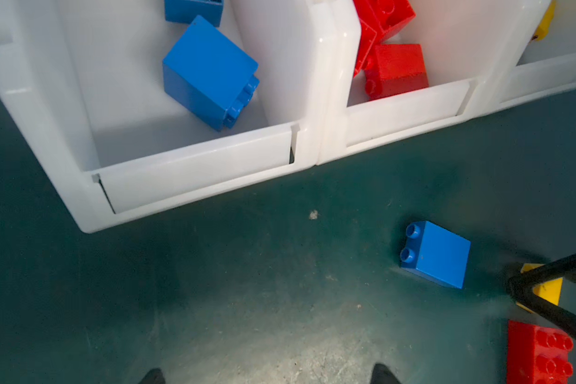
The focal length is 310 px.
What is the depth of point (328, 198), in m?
0.20
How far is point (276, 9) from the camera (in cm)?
14.8
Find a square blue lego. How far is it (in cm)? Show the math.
Location: (435, 252)
Opposite edges: (406, 241), (466, 265)
Size in pixels = √((466 - 406)² + (265 - 241)²) = 65 px
Physical size ≈ 4.2 cm
Depth = focal length × physical size / size in pixels = 310 × 4.2 / 65 = 20.0 cm
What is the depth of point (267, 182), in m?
0.20
